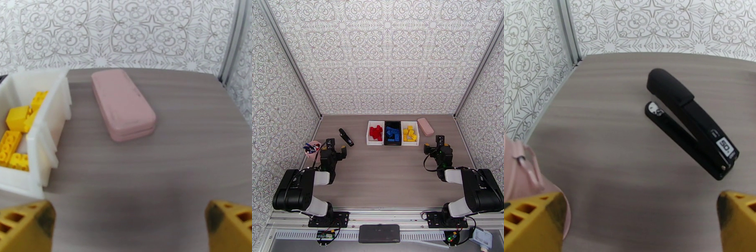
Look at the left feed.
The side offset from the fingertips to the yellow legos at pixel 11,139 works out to 0.185 metres left.
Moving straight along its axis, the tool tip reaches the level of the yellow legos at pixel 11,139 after 0.124 metres.
